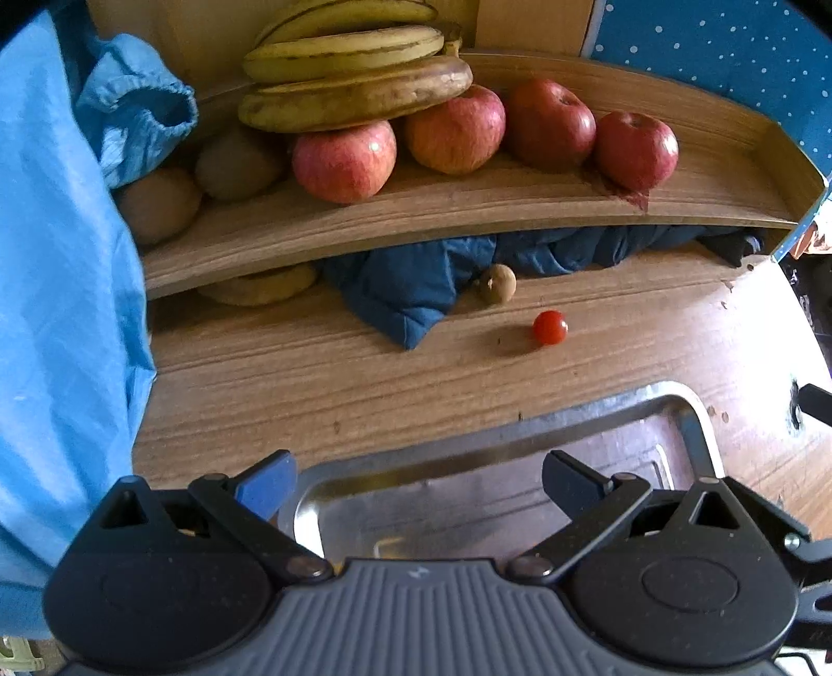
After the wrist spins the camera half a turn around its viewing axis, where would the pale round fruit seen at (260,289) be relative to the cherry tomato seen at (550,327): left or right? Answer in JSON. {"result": "right"}
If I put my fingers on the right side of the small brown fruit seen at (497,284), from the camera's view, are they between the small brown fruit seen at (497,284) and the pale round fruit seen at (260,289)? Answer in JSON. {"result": "no"}
